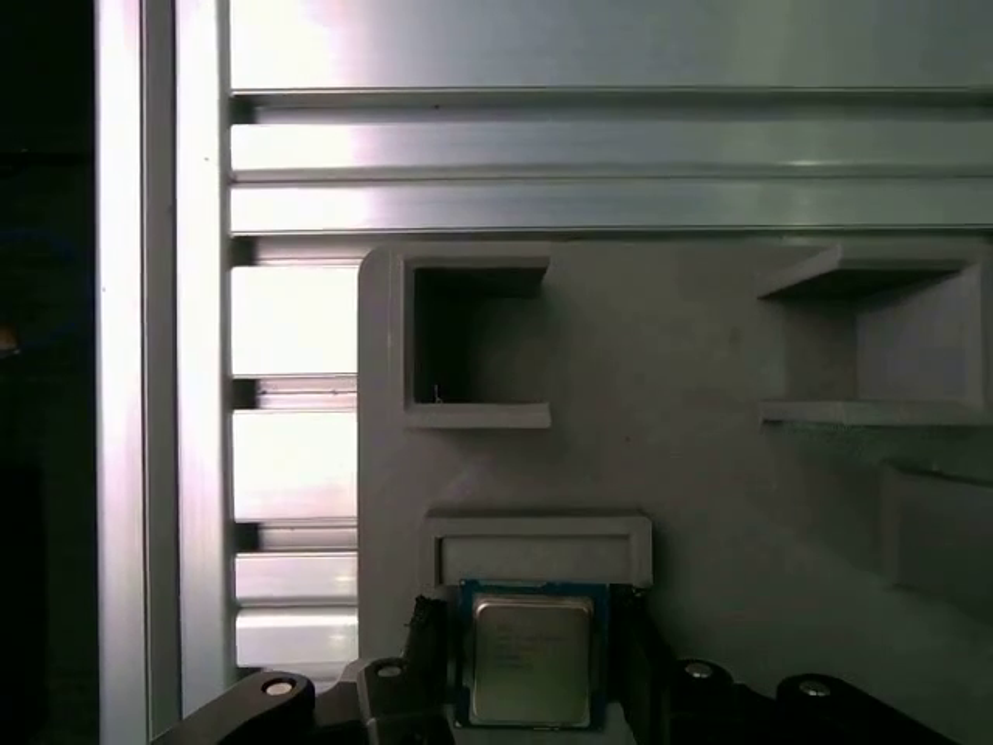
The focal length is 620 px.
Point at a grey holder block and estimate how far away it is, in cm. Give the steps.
Location: (605, 550)
Edge pixels: (421, 552), (650, 552)
Span in the image = 650 - 421 = 229 px
Actual span ~ 5.8 cm
Depth = focal length * actual span / span in the image = 620 * 5.8 / 229 = 15.7 cm
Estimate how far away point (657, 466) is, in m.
0.166
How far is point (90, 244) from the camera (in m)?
1.026
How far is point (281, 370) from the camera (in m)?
0.172
